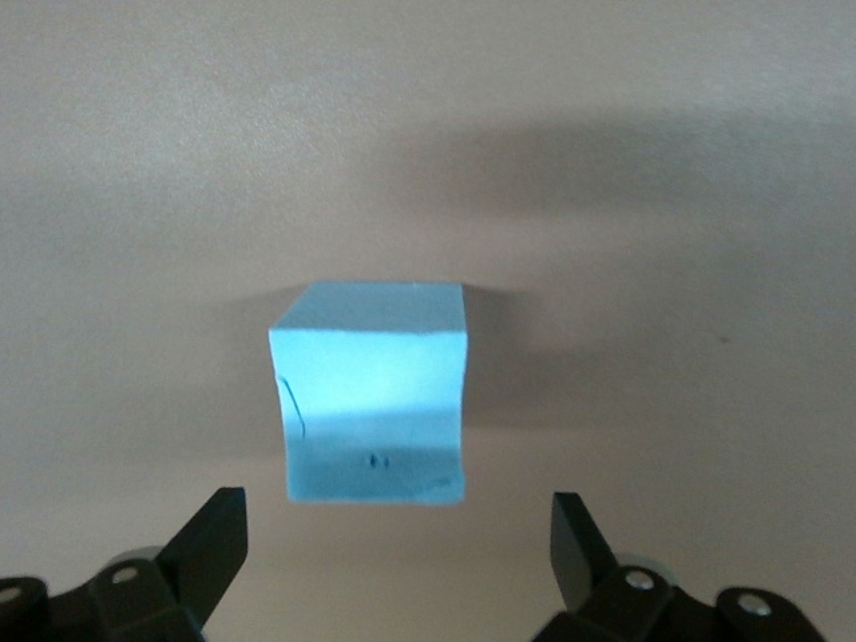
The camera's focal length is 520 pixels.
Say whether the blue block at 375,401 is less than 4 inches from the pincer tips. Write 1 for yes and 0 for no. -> 1
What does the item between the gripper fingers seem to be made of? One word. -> Foam
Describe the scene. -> A light blue block with a small tear and a few dents sits on a plain greyish-beige surface. Two black gripper fingers reach in from the bottom corners. Soft shadows fall across the surface, and part of the block is brightly lit.
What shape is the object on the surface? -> Roughly a cube
